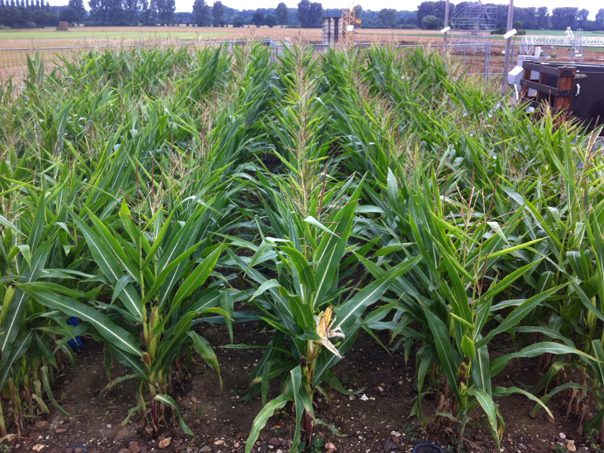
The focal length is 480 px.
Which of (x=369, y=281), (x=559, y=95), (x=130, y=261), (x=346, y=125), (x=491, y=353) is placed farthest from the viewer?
(x=559, y=95)

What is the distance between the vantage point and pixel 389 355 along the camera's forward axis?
80.8 inches

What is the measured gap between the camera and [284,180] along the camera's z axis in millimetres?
1985

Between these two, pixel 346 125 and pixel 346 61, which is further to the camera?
pixel 346 61

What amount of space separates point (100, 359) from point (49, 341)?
33cm

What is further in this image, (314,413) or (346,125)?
(346,125)

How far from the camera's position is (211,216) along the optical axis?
6.35 feet

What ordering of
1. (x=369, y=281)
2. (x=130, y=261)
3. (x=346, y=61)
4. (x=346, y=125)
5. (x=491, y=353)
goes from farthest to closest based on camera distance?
(x=346, y=61) > (x=346, y=125) > (x=369, y=281) > (x=491, y=353) > (x=130, y=261)

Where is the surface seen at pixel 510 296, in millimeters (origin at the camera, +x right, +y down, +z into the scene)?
(856, 286, 1953)

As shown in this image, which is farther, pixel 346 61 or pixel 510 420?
pixel 346 61

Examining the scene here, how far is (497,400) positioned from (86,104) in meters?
3.08

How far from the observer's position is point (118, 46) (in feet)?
22.0

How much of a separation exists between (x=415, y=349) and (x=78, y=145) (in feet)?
7.73

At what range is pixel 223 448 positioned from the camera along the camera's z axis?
1560mm

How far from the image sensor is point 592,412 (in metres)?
1.71

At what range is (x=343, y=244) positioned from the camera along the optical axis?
1481 millimetres

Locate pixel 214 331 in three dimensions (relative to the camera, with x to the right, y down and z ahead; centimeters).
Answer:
(-40, 49, 220)

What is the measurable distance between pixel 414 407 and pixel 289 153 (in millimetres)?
1428

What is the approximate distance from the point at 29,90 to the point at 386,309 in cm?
378

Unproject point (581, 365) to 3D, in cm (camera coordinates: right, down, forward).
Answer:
(91, 45, 156)

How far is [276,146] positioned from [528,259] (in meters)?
1.99

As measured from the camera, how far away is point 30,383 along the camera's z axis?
174 cm

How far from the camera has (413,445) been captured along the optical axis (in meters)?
1.55
